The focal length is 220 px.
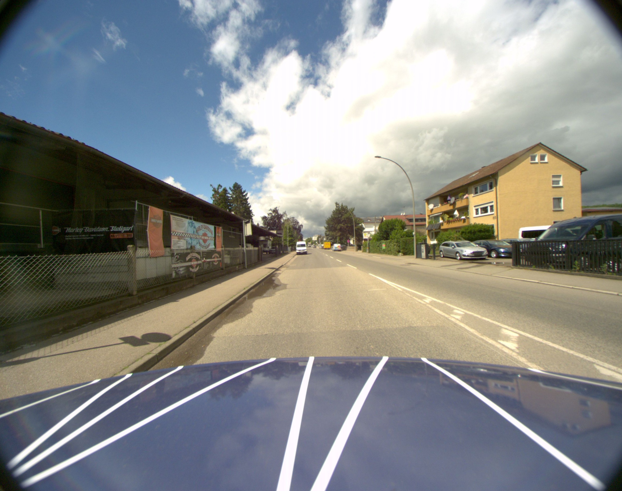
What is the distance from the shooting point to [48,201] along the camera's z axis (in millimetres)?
8429

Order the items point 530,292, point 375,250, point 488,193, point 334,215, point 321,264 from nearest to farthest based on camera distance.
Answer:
1. point 530,292
2. point 321,264
3. point 488,193
4. point 375,250
5. point 334,215

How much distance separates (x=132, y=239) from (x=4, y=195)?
475 cm

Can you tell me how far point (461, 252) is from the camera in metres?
16.5

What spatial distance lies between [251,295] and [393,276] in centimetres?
694

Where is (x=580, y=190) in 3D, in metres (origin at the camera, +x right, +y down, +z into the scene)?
(31.09, -6.70, 25.32)

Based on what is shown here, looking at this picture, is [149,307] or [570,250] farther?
[570,250]

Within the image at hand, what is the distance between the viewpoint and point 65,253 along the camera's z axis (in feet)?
22.2

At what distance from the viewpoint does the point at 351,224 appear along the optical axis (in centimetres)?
5443

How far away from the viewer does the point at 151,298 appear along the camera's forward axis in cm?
609

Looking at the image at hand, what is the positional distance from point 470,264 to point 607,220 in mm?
5800

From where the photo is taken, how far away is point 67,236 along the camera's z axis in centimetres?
676

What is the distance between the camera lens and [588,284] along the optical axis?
7488mm

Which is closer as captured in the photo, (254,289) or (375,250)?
(254,289)

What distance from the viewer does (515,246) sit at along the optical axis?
1090 centimetres

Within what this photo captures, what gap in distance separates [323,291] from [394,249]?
20560 millimetres

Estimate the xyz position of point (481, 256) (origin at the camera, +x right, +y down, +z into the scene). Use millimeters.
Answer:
(12270, 622, 15809)

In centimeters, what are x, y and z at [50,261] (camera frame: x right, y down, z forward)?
(-801, 42, 669)

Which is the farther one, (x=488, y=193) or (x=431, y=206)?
(x=431, y=206)

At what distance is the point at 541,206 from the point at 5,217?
40884mm

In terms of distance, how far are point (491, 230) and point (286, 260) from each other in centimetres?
2393

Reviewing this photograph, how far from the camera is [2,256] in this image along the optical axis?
18.8 ft

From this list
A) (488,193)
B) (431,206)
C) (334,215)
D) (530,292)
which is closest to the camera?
(530,292)
